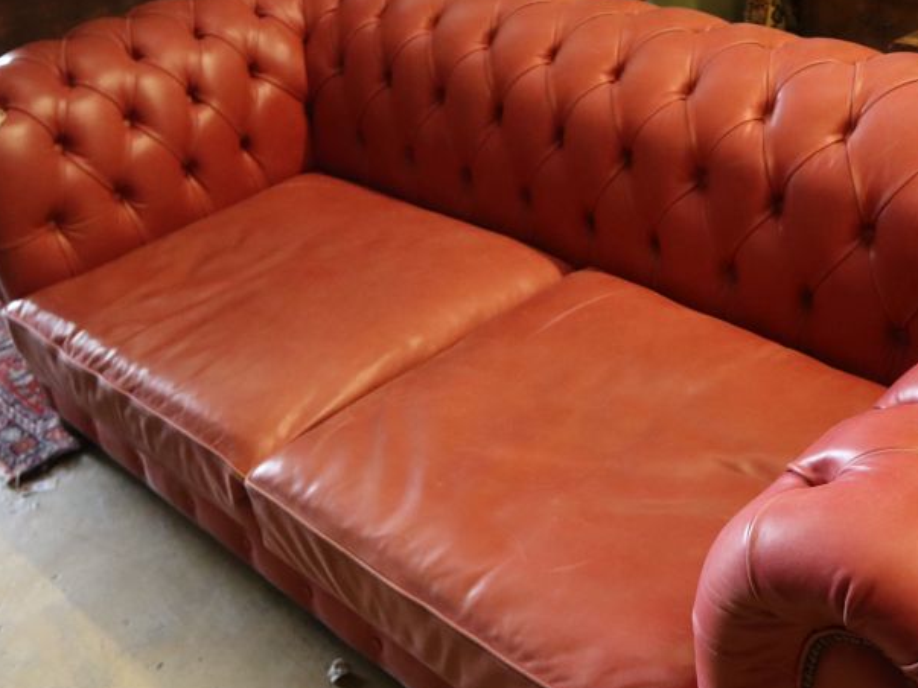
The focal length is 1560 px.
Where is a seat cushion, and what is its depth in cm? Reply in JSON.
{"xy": [559, 515], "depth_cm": 165.0}
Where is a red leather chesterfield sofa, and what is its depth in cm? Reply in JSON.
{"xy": [670, 381], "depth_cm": 183.3}
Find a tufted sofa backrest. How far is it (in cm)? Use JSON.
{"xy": [585, 146], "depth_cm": 200.7}
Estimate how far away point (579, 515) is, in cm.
164.6
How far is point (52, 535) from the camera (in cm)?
227.0
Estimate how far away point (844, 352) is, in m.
1.850
